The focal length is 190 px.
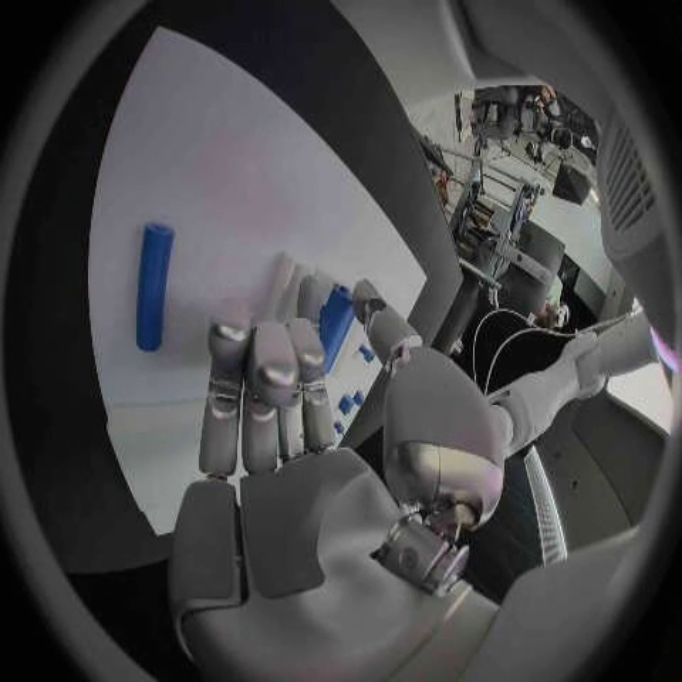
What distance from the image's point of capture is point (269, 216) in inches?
3.94

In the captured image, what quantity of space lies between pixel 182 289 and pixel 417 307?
35.4cm

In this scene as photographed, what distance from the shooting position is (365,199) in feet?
0.46

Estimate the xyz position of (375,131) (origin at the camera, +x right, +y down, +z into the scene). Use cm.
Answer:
(3.1, -13.1, 11.3)

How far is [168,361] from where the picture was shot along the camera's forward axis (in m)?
0.09

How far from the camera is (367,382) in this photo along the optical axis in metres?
0.34

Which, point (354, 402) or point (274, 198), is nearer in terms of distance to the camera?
point (274, 198)

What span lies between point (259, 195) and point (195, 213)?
3.6cm

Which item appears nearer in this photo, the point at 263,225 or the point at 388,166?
the point at 263,225

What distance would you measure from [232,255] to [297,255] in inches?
1.77

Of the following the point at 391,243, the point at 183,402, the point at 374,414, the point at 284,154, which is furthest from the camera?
the point at 374,414

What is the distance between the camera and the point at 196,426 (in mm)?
129

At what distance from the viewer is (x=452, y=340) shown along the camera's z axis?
1214 mm

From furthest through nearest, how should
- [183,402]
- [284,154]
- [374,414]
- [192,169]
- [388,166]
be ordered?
[374,414] > [388,166] > [183,402] > [284,154] > [192,169]

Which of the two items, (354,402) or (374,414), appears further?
(374,414)

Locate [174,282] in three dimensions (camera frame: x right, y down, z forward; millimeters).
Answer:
(-88, -25, 79)

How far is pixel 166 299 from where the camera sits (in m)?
0.08

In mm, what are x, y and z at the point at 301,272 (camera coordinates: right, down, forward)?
(-25, -40, 135)

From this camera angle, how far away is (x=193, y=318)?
0.10 m

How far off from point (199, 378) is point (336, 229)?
0.443 ft

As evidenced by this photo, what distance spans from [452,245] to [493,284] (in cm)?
93.1

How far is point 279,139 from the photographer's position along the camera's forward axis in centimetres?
8.0

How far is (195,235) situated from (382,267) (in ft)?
0.58
